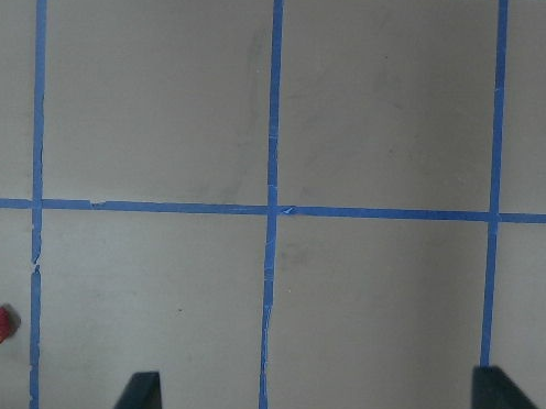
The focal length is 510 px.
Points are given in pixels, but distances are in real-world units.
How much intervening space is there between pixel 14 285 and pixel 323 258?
0.319 meters

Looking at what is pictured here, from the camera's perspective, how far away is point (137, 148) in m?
0.526

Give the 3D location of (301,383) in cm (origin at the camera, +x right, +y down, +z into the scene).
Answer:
(3.0, 18.9, 54.1)

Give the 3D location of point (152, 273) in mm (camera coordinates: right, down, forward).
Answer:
(-125, 71, 532)

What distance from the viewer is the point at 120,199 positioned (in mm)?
528

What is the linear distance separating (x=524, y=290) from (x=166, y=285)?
1.240 ft

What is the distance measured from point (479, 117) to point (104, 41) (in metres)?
0.396

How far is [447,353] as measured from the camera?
21.41 inches

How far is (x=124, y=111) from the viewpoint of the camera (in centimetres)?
52.3

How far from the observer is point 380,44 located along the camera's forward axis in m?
0.527

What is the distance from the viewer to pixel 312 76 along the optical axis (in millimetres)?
527

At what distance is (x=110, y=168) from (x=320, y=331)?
27.7cm

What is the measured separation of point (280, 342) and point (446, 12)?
38.6cm

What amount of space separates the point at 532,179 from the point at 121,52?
1.469 ft

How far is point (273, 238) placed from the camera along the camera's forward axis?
1.751 ft

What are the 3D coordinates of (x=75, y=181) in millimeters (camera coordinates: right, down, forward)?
(-203, -23, 525)

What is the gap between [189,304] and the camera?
1.754ft

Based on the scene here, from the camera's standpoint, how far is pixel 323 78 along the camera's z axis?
0.527 metres
